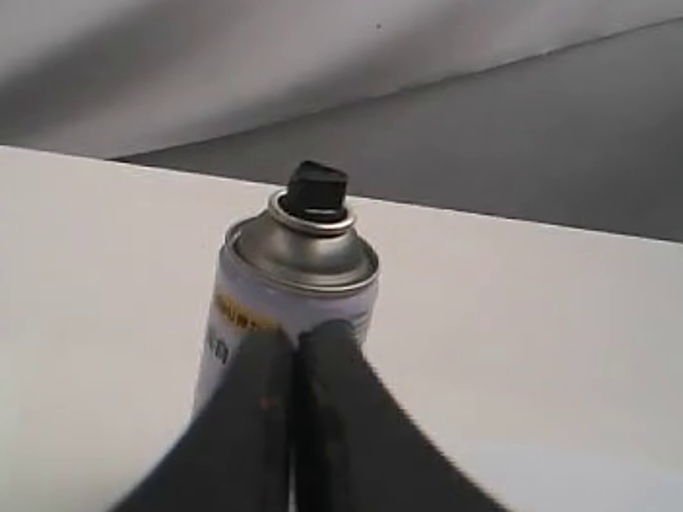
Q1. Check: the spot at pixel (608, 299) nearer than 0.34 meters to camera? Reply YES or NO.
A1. NO

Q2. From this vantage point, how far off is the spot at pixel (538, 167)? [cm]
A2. 103.3 centimeters

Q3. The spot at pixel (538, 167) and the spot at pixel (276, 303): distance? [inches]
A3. 29.5 inches

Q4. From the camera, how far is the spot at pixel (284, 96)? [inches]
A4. 37.3 inches

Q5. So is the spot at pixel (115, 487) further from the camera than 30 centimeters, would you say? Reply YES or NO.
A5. YES

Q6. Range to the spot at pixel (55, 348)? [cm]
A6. 48.3 centimeters

